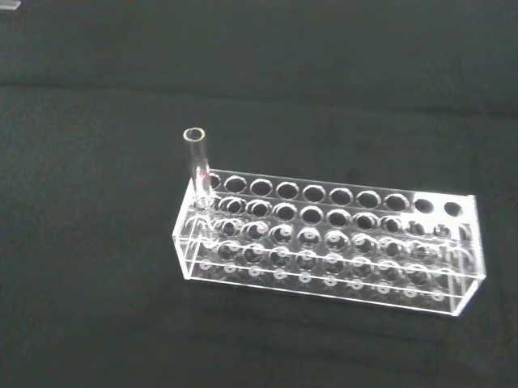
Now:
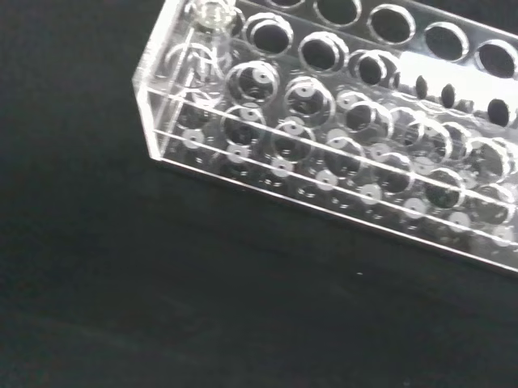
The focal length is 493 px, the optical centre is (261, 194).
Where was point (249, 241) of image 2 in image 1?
[242, 313]
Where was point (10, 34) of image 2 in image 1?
[106, 230]
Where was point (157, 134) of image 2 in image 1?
[186, 263]
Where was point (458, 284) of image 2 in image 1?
[364, 319]
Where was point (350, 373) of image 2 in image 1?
[307, 376]
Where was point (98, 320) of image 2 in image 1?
[166, 366]
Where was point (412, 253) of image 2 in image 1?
[335, 306]
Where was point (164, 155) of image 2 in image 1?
[191, 275]
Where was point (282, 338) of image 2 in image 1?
[266, 362]
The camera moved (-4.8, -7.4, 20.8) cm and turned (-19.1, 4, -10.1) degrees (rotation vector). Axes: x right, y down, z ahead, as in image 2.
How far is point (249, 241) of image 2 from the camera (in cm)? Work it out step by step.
Match in image 1: (242, 313)
Lens distortion: small
Corrected for the turn = (242, 313) rotated by (19.1, -4, 10.1) degrees = (202, 139)
Parallax in y = 139 - 241 = -102 px
Pixels from centre = 139 - 194 = -55 px
Depth = (focal length · move down - pixels from centre · move ahead) / parallax = (493 · (-7.4) - (-55) · 20.8) / (-102) = (-3648.2 - (-1144)) / (-102) = -2504.2 / (-102) = 24.6 cm
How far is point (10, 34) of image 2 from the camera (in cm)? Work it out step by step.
Match in image 1: (106, 230)
Lens distortion: small
Corrected for the turn = (106, 230) rotated by (19.1, -4, 10.1) degrees = (71, 29)
Parallax in x = 71 - 10 = 61 px
Pixels from centre = 71 - 261 = -190 px
Depth = (focal length · move right - pixels from centre · move ahead) / parallax = (493 · (-4.8) - (-190) · 20.8) / 61 = (-2366.4 - (-3952)) / 61 = 1585.6 / 61 = 26.0 cm
